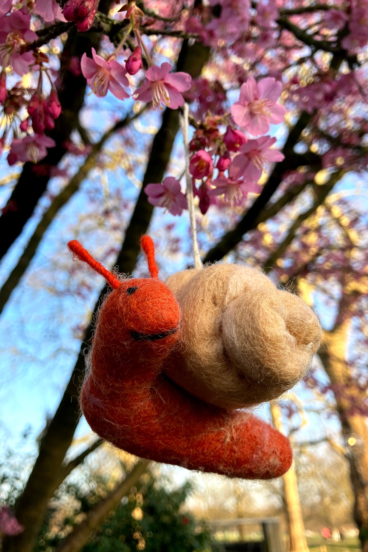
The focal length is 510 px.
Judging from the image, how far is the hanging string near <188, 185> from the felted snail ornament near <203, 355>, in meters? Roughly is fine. 0.09 m
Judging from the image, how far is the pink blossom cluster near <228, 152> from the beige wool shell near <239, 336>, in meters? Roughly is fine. 0.11 m
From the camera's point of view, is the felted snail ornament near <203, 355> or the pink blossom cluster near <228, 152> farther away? the pink blossom cluster
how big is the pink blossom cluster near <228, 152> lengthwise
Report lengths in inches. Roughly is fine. Maybe 3 in.
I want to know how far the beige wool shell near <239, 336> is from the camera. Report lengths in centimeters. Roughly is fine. Looks like 16 cm.
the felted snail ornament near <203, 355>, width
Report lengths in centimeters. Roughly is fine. Something like 7 cm.
